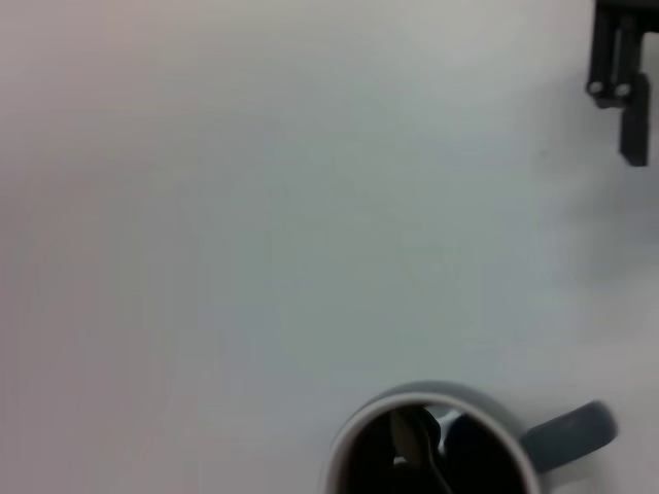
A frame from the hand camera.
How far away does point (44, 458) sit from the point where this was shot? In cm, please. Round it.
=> 37 centimetres
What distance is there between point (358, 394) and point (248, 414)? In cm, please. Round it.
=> 6 centimetres
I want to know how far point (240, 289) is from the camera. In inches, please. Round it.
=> 14 inches
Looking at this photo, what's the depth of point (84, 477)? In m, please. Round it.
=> 0.36 metres
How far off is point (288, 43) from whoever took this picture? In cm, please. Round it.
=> 39 centimetres
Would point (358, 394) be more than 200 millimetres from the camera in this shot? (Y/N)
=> Y
